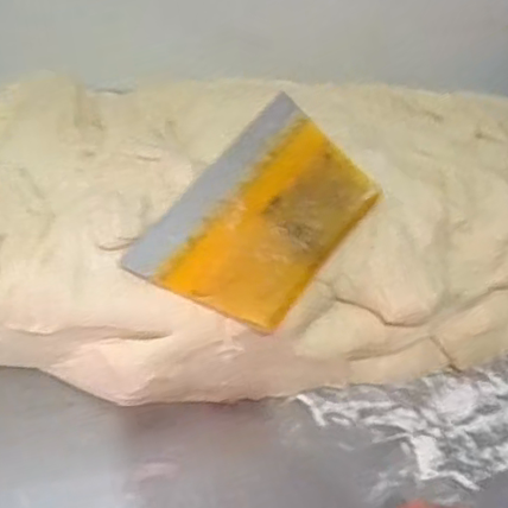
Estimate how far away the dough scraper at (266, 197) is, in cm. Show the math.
Edges: (302, 109), (139, 277)
Physical size ≈ 18.5 cm
Size in the image = √((302 - 139)² + (277 - 109)²) = 234 px
Focal length ≈ 720 px
Distance from the camera = focal length × physical size / size in the image = 720 × 18.5 / 234 = 56.9 cm
